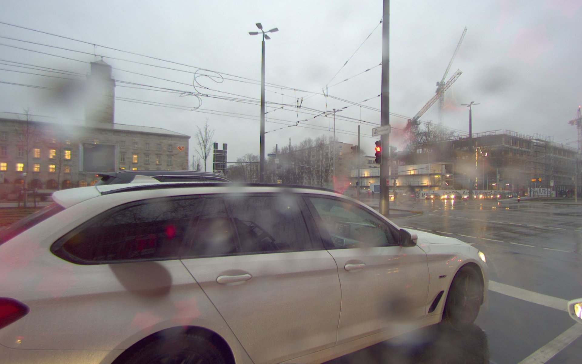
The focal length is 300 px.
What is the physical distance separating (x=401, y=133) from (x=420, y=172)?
67826 millimetres

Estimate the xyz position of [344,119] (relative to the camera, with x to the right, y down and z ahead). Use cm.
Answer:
(261, -312, 1512)

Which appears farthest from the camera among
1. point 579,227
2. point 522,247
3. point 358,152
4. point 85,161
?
point 85,161

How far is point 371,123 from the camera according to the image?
15.1m

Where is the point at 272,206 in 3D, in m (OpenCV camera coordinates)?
(-0.16, 0.16, 2.30)

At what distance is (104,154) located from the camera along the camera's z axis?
4708 cm

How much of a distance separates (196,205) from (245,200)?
355 millimetres

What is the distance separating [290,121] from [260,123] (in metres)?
3.45

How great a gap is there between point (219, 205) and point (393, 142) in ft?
44.8

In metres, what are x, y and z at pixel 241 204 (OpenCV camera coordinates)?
(-0.38, 0.14, 2.20)

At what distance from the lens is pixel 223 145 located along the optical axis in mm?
42589

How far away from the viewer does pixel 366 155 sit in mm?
15246

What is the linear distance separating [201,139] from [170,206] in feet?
66.8

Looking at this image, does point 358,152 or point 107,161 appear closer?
point 358,152

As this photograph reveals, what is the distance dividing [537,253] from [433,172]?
75741mm

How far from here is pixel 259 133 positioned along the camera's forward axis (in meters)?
23.2

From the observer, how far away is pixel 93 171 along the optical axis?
4639cm

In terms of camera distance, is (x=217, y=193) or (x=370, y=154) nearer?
(x=217, y=193)

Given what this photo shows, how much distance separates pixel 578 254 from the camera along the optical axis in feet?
20.8

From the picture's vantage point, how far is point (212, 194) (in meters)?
2.10

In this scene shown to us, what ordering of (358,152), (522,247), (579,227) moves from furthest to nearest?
(358,152), (579,227), (522,247)

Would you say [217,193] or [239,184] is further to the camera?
[239,184]

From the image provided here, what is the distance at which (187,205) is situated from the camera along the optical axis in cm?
199
